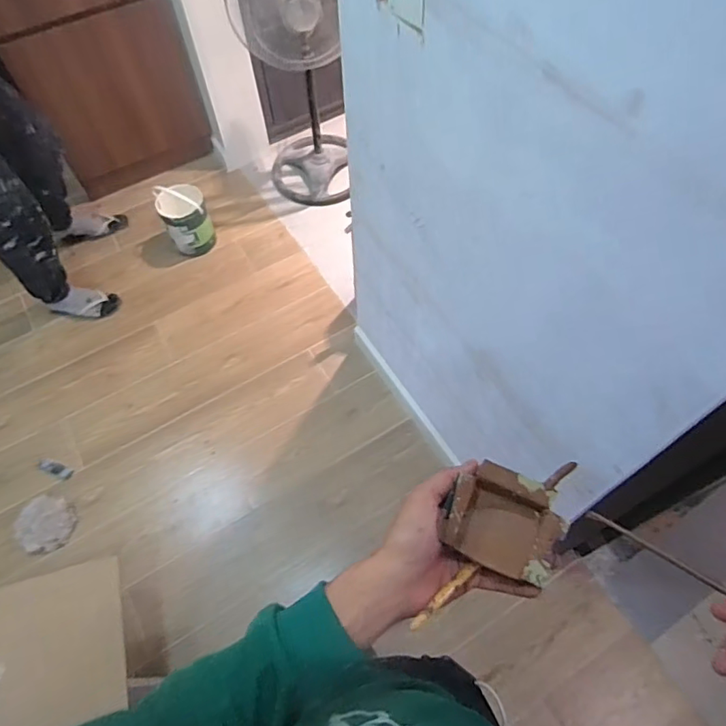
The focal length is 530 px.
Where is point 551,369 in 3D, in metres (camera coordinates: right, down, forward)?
(0.326, 0.011, 0.919)

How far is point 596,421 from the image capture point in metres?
0.867

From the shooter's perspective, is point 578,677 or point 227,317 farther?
point 227,317

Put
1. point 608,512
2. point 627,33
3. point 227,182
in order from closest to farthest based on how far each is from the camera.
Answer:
point 627,33 → point 608,512 → point 227,182

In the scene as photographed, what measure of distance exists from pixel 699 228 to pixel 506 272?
37.3 centimetres

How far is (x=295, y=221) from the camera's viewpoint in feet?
7.413

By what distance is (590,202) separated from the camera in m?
0.663

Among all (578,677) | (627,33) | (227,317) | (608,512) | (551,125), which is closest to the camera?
(627,33)

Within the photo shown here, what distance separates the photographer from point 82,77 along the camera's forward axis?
202.9cm

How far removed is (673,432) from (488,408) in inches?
19.03

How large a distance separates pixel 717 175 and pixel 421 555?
45.1cm

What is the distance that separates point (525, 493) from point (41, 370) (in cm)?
187.7

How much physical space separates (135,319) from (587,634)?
5.902 ft

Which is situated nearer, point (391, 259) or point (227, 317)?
point (391, 259)

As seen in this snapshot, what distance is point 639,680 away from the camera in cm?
137.3

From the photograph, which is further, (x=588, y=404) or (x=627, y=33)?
(x=588, y=404)

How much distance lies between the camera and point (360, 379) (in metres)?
1.741

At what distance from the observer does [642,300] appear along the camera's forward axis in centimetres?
66.5

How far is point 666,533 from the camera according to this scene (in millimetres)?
1568

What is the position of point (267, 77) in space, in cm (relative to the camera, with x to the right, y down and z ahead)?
(-39.2, -117.1, 218.3)

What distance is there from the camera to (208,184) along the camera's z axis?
7.916 ft

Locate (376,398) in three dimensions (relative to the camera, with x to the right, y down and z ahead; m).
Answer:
(0.043, 0.116, 1.725)

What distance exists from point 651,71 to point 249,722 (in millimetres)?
661
